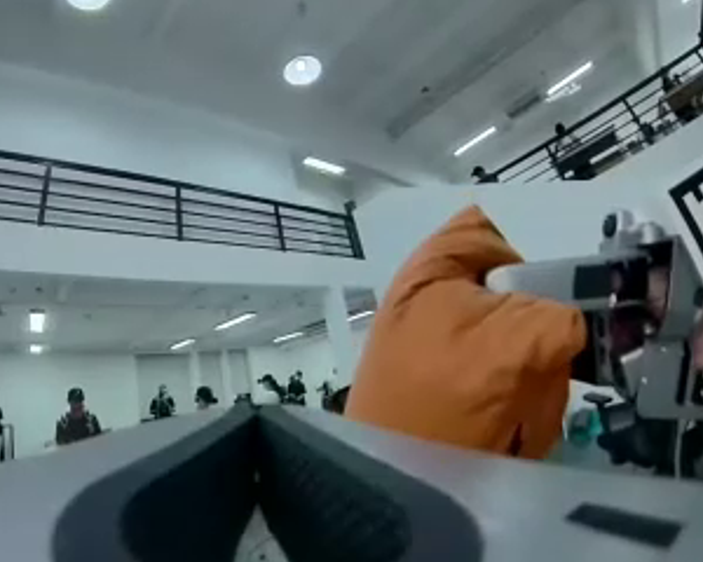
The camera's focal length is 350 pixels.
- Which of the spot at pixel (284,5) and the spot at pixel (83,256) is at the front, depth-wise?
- the spot at pixel (83,256)
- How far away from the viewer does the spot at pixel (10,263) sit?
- 2.11 m
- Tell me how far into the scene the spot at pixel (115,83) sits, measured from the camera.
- 3.35 m
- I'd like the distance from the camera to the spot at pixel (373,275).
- 5.64 m
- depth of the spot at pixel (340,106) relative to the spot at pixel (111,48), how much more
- 3.26 m
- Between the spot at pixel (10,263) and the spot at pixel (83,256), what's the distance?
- 0.67 m
